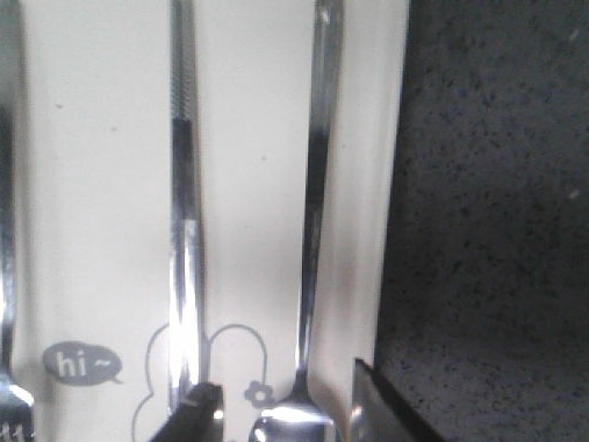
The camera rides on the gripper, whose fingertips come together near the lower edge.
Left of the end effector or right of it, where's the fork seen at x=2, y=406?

Left

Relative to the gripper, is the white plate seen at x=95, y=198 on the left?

Yep

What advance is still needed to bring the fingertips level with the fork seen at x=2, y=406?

8.3 centimeters

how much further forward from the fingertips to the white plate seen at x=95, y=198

11.3 centimeters

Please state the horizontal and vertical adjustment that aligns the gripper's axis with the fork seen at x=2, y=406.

10.6 centimeters left and 5.3 centimeters down

